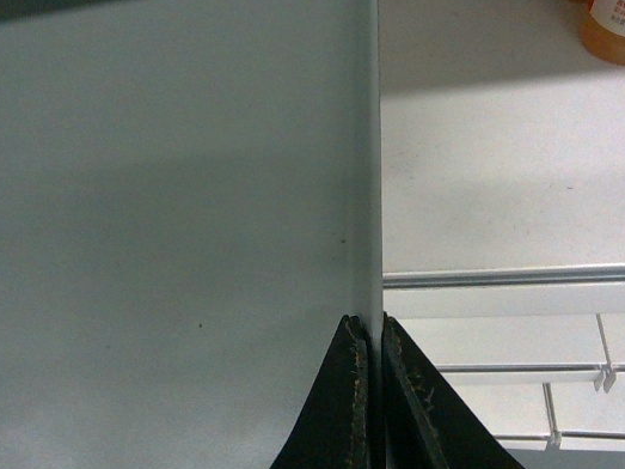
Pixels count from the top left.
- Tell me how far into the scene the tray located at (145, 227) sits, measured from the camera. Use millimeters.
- 130mm
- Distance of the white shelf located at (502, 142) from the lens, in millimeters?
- 289mm
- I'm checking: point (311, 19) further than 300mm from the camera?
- Nope
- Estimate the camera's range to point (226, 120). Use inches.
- 5.3in
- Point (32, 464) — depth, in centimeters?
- 11.6cm
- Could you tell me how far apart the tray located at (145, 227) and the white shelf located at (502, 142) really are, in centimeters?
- 23.3cm
